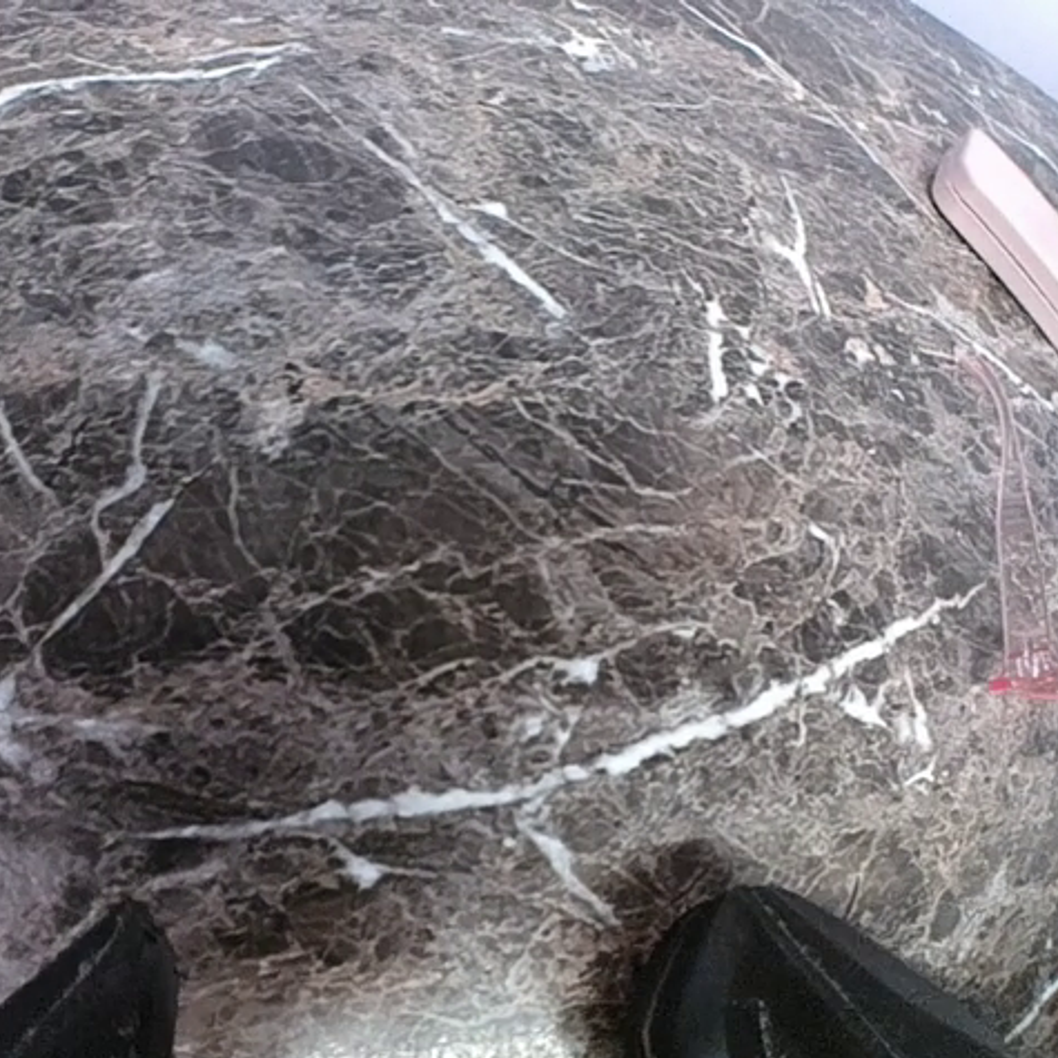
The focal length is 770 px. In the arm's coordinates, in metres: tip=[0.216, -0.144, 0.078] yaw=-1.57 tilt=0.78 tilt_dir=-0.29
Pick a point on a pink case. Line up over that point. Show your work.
Pink case: pixel (987, 199)
Spot straight below the gripper: (360, 879)
Gap right in the image ≈ 0.287 m
Gap up in the image ≈ 0.260 m
Image right, in the arm's axes = (cos(yaw), sin(yaw)) = (cos(-1.57), sin(-1.57)) = (0.001, -1.000)
Image up, in the arm's axes = (-sin(yaw), cos(yaw)) = (1.000, 0.001)
Move = gap right · image right + gap up · image up = 0.287 · (0.001, -1.000) + 0.260 · (1.000, 0.001) = (0.260, -0.287) m
Goal = tip + move = (0.216, -0.144) + (0.260, -0.287) = (0.476, -0.431) m
Length of the move = √(0.260² + (-0.287)²) = 0.387 m
Already lined up (within 0.02 m)? 0.387 ≥ 0.02, so no
